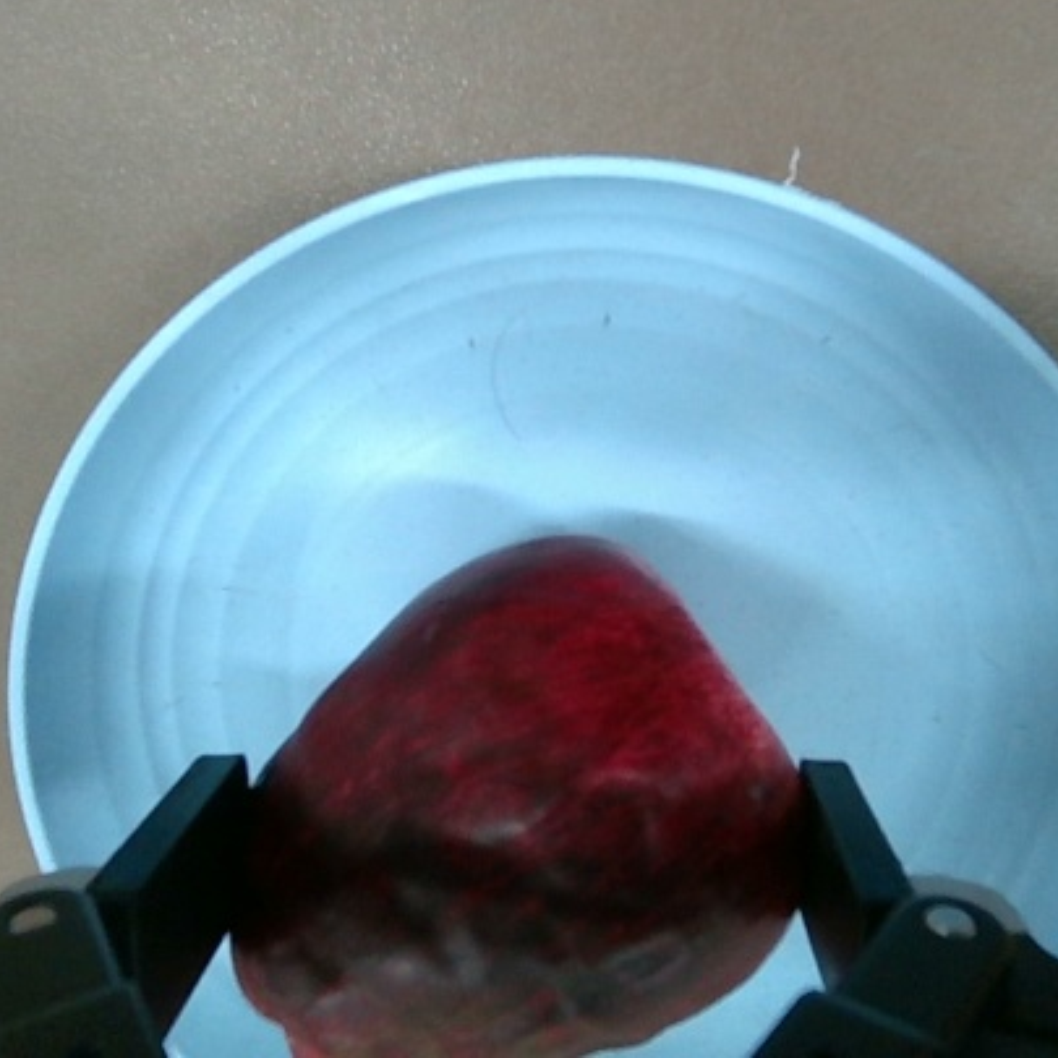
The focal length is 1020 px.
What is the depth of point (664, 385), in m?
0.177
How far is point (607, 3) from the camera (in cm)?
17.2
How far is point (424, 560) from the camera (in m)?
0.186
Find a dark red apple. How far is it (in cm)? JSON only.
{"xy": [529, 850], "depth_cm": 12.2}
